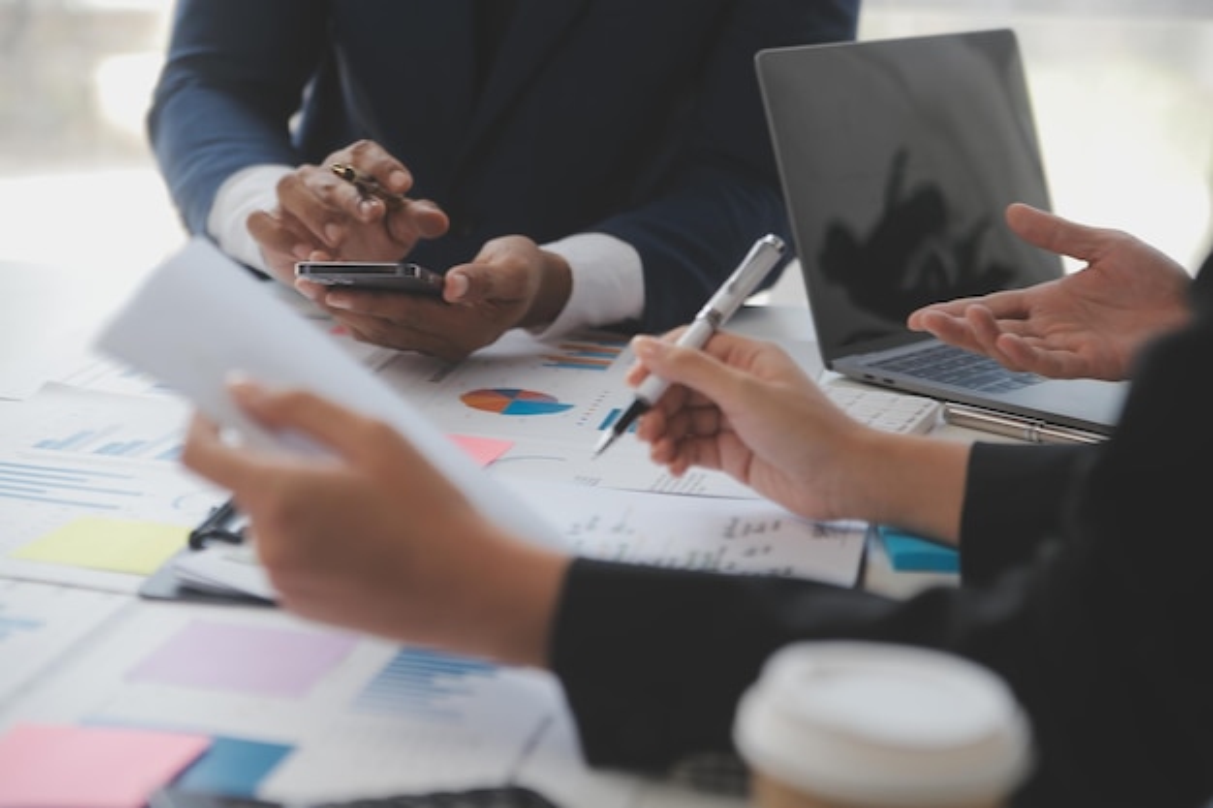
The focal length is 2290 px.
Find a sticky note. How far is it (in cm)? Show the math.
Position in the image: (245, 657)
Opposite edges: (128, 675), (353, 648)
Size in the image = √((353 − 128)² + (675 − 648)²) = 227 px
True size ≈ 10.2 cm
Distance = focal length × true size / size in the image = 2290 × 10.2 / 227 = 102.9 cm
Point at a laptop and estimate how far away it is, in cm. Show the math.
Position in the image: (915, 208)
Opposite edges: (853, 45), (996, 409)
Size in the image = √((996 − 853)² + (409 − 45)²) = 391 px
True size ≈ 26.2 cm
Distance = focal length × true size / size in the image = 2290 × 26.2 / 391 = 153.4 cm
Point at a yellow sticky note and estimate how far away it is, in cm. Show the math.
Position in the image: (109, 545)
Opposite edges: (10, 553), (188, 539)
Size in the image = √((188 − 10)² + (553 − 539)²) = 179 px
True size ≈ 8.9 cm
Distance = focal length × true size / size in the image = 2290 × 8.9 / 179 = 113.9 cm
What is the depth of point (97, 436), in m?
1.301
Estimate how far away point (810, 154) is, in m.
1.482
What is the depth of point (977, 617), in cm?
93.1
